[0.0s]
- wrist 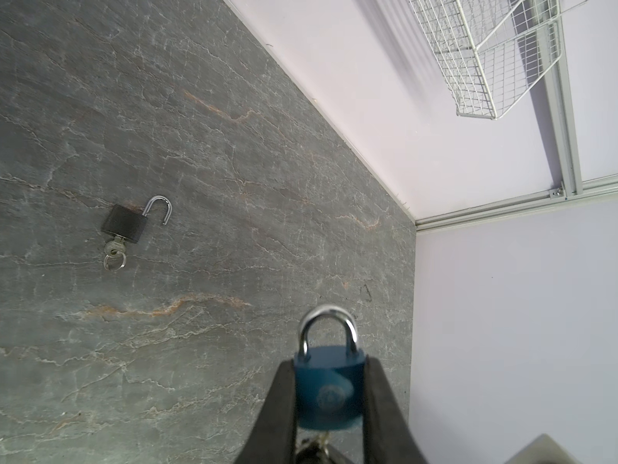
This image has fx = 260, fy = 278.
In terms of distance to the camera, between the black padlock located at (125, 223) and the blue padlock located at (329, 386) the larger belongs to the black padlock.
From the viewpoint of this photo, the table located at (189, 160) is 35.0 cm away.
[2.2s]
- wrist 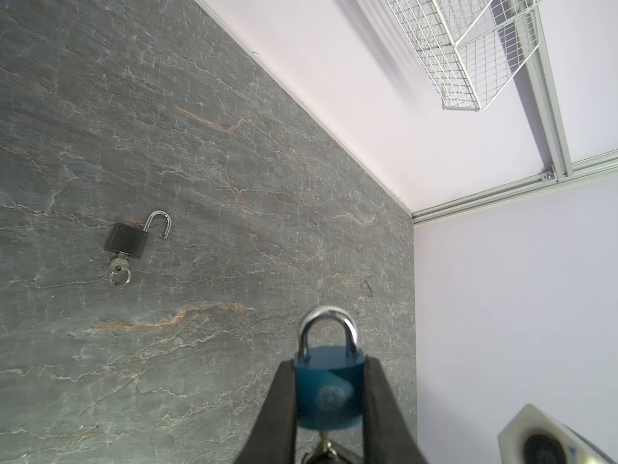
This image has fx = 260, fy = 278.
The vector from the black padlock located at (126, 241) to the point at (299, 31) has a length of 43.6 cm.
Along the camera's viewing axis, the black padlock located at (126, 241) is 29.1 cm out.
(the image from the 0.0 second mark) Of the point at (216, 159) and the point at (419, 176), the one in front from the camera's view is the point at (216, 159).
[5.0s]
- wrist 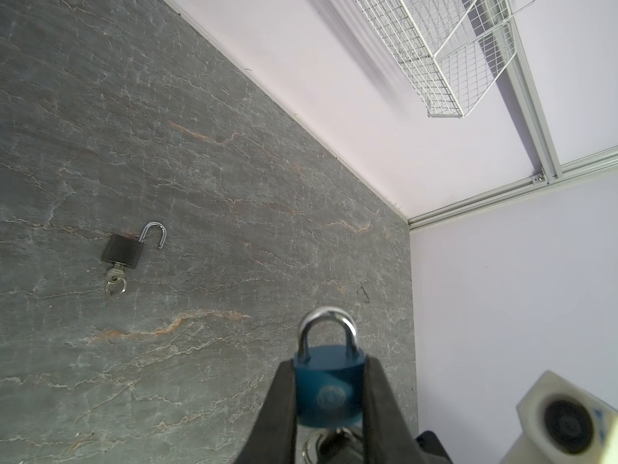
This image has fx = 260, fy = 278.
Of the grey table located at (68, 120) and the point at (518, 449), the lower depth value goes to the point at (518, 449).
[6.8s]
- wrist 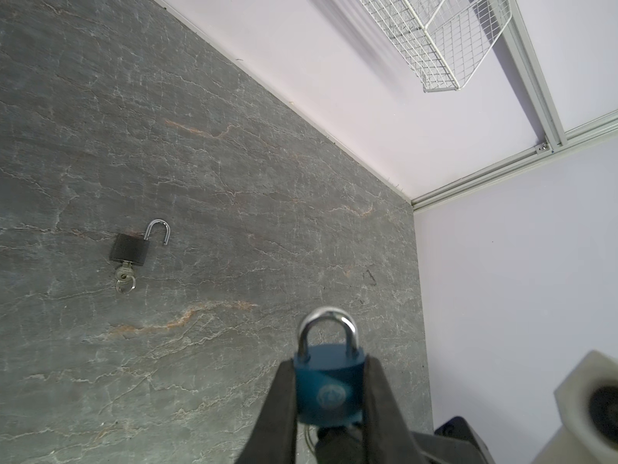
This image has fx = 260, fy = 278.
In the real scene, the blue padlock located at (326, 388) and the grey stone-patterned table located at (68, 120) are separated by 40.3 cm, point to point.
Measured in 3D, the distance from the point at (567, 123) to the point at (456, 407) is 67.2 cm.
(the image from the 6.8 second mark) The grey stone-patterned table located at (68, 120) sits 31.7 cm from the camera.
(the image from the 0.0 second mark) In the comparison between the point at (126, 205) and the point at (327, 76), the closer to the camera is the point at (126, 205).
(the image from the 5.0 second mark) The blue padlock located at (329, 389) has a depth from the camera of 8.7 cm.
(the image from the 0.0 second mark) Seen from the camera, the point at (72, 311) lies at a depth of 25.3 cm.
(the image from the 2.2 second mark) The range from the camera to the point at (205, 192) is 37.4 cm.
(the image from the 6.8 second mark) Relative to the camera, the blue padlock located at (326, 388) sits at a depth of 8.8 cm.
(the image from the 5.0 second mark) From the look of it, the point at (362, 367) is 8.7 cm from the camera.
